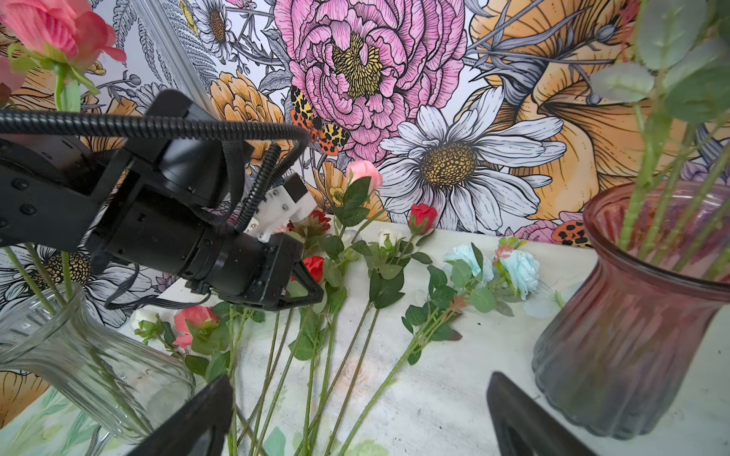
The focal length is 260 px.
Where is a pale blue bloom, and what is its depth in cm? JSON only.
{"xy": [521, 265], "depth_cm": 36.0}
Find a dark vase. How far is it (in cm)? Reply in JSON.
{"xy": [617, 345], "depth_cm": 19.4}
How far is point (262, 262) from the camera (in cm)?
24.0
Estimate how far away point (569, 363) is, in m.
0.236
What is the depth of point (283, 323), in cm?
45.4
